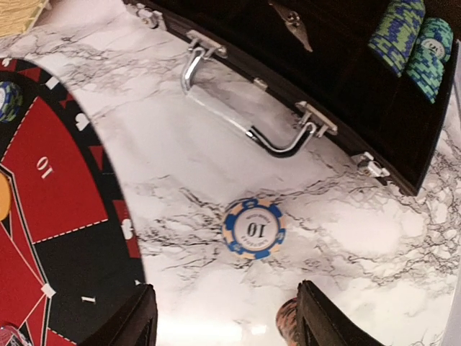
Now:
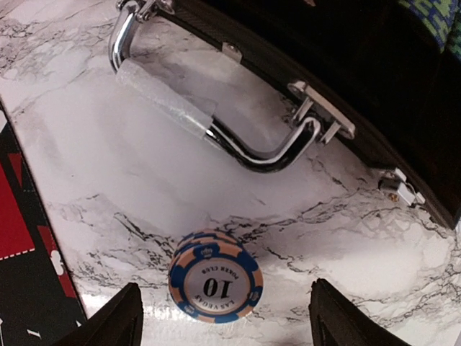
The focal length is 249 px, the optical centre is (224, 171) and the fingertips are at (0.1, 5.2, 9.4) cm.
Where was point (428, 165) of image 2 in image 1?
[388, 149]
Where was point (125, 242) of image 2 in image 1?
[186, 209]
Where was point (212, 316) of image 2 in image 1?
[253, 252]
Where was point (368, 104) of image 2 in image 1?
[344, 113]
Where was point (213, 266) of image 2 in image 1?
[254, 214]
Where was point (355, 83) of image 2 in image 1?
[335, 101]
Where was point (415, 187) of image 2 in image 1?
[381, 164]
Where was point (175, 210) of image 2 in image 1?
[224, 185]
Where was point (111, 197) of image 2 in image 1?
[178, 177]
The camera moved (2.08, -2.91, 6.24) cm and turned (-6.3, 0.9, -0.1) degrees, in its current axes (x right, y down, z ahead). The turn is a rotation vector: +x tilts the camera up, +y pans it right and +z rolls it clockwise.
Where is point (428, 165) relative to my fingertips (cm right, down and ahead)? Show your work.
Match in image 1: (388, 149)
Lens distortion: too large to triangulate
Depth ≈ 8.5 cm
Right of the camera ≈ 9.1 cm
Down from the camera ≈ -0.3 cm
Offset = (right, down, depth) - fingertips = (9.1, -0.3, 8.5) - (0.1, 5.2, 9.4) = (9.0, -5.5, -0.9) cm
Between the fingers? no
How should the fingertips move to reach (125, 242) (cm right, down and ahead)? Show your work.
Match in image 1: (186, 209)
Lens distortion: too large to triangulate
Depth ≈ 11.9 cm
Right of the camera ≈ -5.1 cm
Down from the camera ≈ 3.7 cm
Offset = (right, down, depth) - fingertips = (-5.1, 3.7, 11.9) - (0.1, 5.2, 9.4) = (-5.2, -1.5, 2.5) cm
Between the fingers? no
